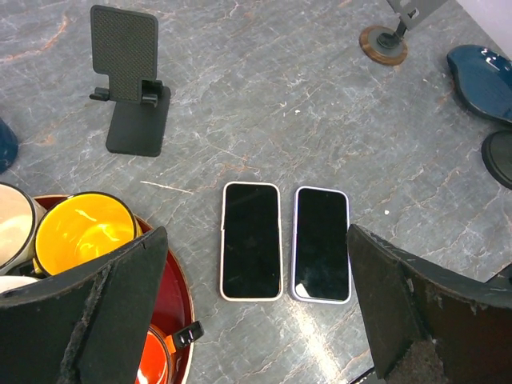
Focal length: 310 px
In the image, is the phone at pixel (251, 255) up or down from the small black folding stand at pixel (125, 35)?
Answer:
down
right or left: gripper position relative to the small black folding stand at pixel (125, 35) in the photo?
Answer:
right
Moving the phone toward the small black folding stand at pixel (125, 35): is that a move to the left or to the right in this view?
Answer:
left
